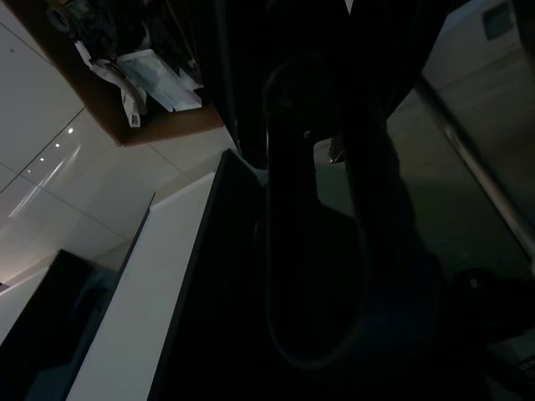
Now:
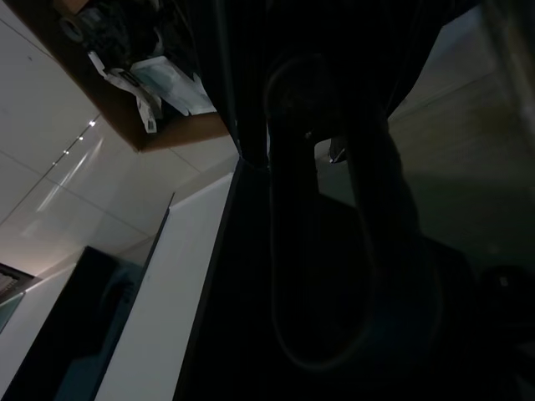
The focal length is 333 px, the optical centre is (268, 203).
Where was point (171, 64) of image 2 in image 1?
[158, 58]
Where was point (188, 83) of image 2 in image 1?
[174, 78]
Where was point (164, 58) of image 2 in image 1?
[151, 51]
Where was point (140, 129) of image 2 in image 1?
[124, 123]
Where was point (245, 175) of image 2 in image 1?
[227, 173]
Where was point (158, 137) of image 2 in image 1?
[141, 131]
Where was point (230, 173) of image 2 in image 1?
[212, 172]
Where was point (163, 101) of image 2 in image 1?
[148, 96]
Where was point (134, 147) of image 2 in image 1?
[116, 141]
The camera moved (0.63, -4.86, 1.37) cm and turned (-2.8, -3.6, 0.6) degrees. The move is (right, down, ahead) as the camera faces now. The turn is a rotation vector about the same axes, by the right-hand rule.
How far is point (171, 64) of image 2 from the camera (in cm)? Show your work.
In image 1: (158, 58)
Lens distortion: small
Corrected for the turn = (158, 58) rotated by (2.8, 3.6, -0.6) degrees = (177, 42)
Shift in y = 42 - 64 = -22 px
Pixels from centre = 42 - 203 = -161 px
Depth = (focal length * move down - pixels from centre * move ahead) / shift = (333 * (-4.86) - (-161) * 1.37) / (-22) = (-1618.38 - (-220.57)) / (-22) = -1397.81 / (-22) = 63.5 cm
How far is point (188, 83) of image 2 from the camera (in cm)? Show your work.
In image 1: (174, 78)
Lens distortion: small
Corrected for the turn = (174, 78) rotated by (2.8, 3.6, -0.6) degrees = (193, 62)
Shift in y = 62 - 83 = -21 px
Pixels from centre = 62 - 203 = -141 px
Depth = (focal length * move down - pixels from centre * move ahead) / shift = (333 * (-4.86) - (-141) * 1.37) / (-21) = (-1618.38 - (-193.17)) / (-21) = -1425.21 / (-21) = 67.9 cm
